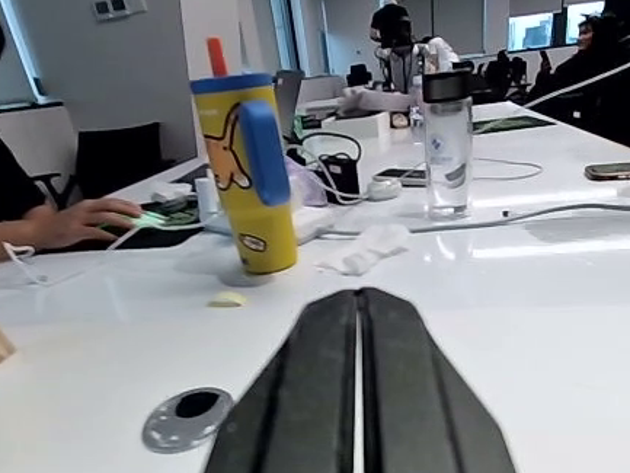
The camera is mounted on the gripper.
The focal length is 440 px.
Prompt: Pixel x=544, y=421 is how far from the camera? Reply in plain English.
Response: Estimated at 23.3 centimetres.

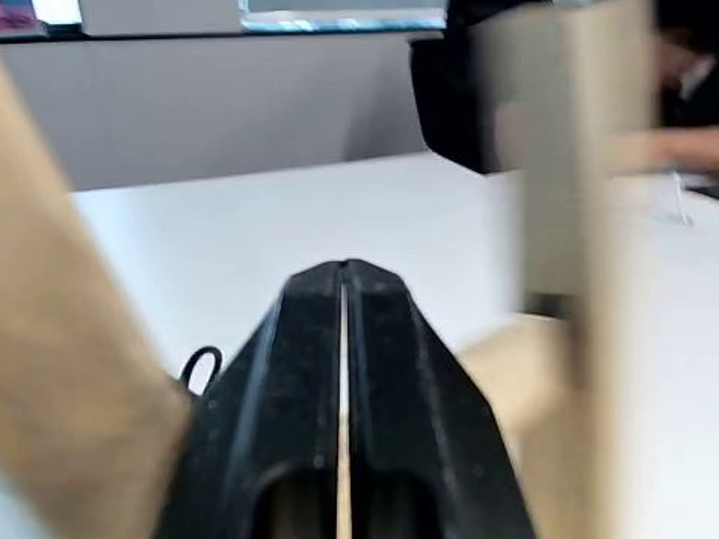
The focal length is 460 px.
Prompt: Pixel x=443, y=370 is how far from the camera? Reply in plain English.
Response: Estimated at 6.5 centimetres.

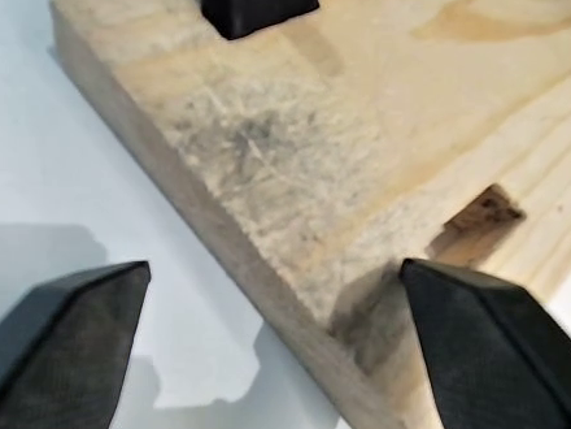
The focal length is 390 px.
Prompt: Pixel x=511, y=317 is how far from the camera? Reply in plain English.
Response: Estimated at 6.4 centimetres.

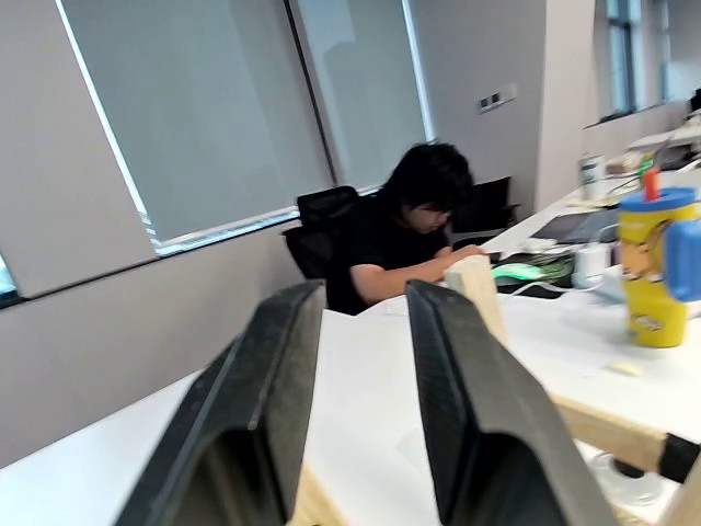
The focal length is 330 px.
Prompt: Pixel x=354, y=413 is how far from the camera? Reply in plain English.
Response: Estimated at 42.0 centimetres.

